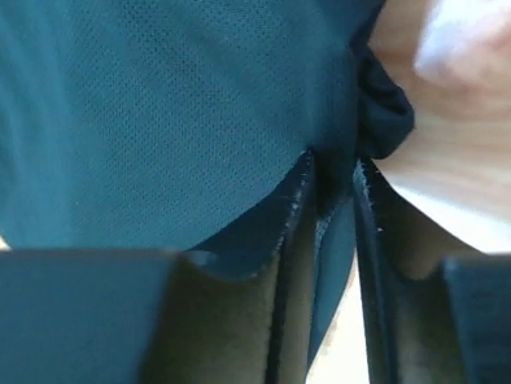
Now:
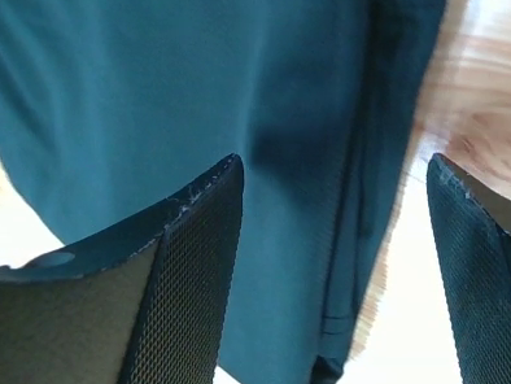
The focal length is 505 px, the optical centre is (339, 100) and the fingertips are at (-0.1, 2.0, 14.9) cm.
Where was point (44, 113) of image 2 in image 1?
[0, 132]
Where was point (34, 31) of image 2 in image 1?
out of view
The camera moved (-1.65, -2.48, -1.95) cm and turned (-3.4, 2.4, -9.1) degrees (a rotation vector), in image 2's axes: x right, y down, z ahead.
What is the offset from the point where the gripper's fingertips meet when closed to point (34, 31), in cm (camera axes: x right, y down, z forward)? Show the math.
In image 1: out of view, so can't triangulate
Depth ≈ 21.7 cm
Right of the camera ≈ -13.3 cm
Down from the camera ≈ -3.0 cm
From the fingertips = (right, down, depth) - fingertips = (-13.3, -3.0, 21.7) - (-0.1, 2.0, 14.9) = (-13.2, -5.0, 6.8) cm
Is that point where the fingertips would close? no
